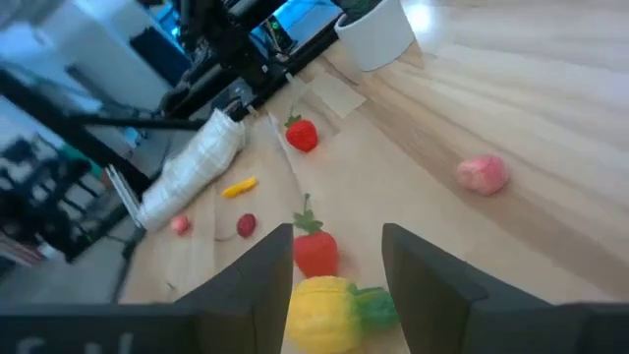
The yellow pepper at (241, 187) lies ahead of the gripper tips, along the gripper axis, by 33.6 cm.
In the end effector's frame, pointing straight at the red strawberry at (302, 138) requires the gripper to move down.
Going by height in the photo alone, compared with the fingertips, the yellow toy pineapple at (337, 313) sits lower.
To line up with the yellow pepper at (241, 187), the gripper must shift left.
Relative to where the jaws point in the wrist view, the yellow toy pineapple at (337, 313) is 9.1 cm down.
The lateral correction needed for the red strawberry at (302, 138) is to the left.
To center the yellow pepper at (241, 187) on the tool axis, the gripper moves 11.4 cm left and 12.1 cm down.
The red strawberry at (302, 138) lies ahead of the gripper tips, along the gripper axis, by 31.8 cm.
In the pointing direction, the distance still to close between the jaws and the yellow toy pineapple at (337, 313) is 5.8 cm.
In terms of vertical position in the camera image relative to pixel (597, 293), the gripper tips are further up.
